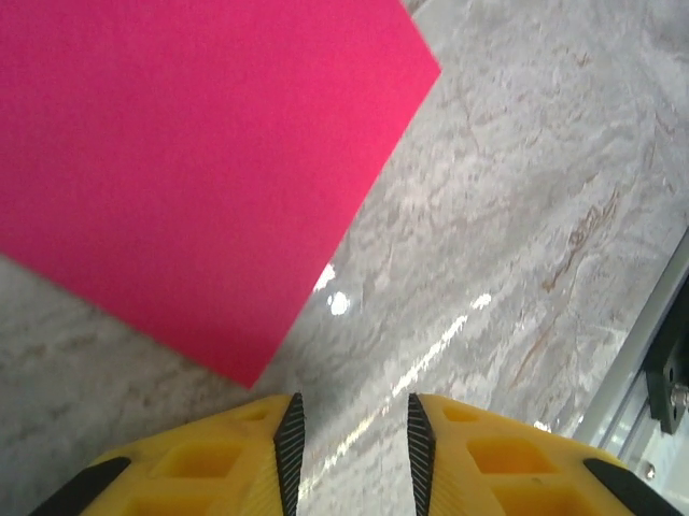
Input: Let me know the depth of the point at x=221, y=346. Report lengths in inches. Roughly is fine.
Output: Approximately 3 inches.
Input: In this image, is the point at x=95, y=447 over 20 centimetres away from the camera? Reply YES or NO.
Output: NO
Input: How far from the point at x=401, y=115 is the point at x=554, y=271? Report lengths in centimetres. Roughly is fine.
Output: Somewhere around 10 centimetres.
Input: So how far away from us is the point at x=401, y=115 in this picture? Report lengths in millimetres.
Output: Around 107 millimetres.
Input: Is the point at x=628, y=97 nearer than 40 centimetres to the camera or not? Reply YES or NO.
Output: YES
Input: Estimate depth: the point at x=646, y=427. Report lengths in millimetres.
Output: Roughly 268 millimetres.
